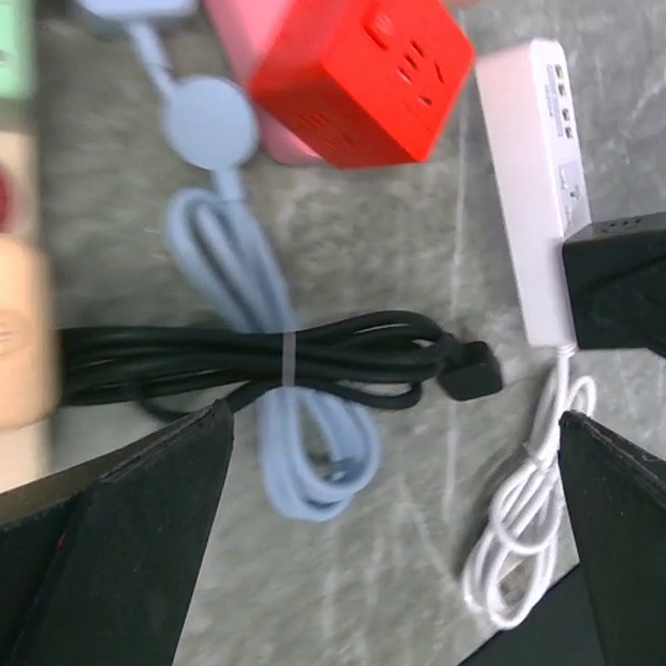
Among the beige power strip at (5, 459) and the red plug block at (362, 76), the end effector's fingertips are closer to the red plug block.
